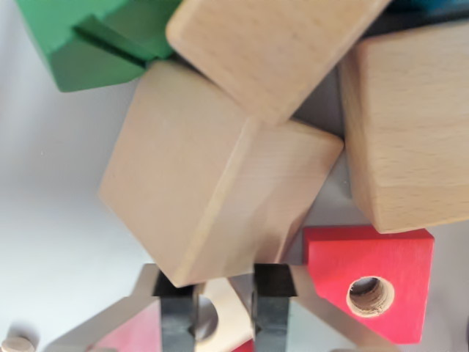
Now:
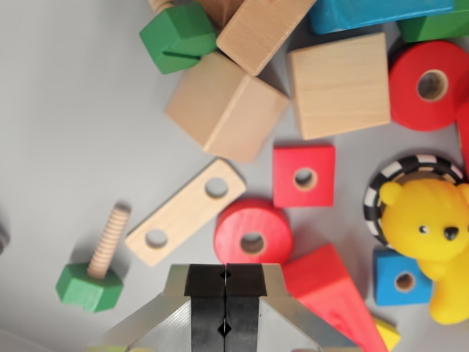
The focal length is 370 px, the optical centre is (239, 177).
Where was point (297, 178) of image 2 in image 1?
[349, 286]
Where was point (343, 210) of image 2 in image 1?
[431, 338]
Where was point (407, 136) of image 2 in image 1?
out of view
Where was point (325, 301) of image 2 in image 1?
out of view
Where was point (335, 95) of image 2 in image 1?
[456, 142]
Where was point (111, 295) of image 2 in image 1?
out of view
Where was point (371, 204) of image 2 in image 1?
out of view
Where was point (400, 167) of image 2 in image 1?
out of view
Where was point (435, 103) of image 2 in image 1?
out of view
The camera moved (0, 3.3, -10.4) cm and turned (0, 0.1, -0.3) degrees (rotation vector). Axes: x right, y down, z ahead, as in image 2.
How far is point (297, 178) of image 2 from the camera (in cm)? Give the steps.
In image 1: (349, 286)
Lens distortion: small
Corrected for the turn = (349, 286) rotated by (0, -0.1, 0.3) degrees = (348, 287)
Parallax in y = 287 − 178 = 109 px
Pixels from centre = 287 − 177 = 110 px
Depth = (focal length × move down − pixels from centre × move ahead) ÷ parallax = (370 × 3.3 − 110 × (-10.4)) ÷ 109 = (1221 − (-1144)) ÷ 109 = 2365 ÷ 109 = 21.7 cm
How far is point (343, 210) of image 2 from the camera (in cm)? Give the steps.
In image 1: (431, 338)
Lens distortion: small
Corrected for the turn = (431, 338) rotated by (0, -0.1, 0.3) degrees = (429, 339)
Parallax in y = 339 − 210 = 129 px
Pixels from centre = 339 − 177 = 162 px
Depth = (focal length × move down − pixels from centre × move ahead) ÷ parallax = (370 × 3.3 − 162 × (-10.4)) ÷ 129 = (1221 − (-1684.8)) ÷ 129 = 2905.8 ÷ 129 = 22.5 cm
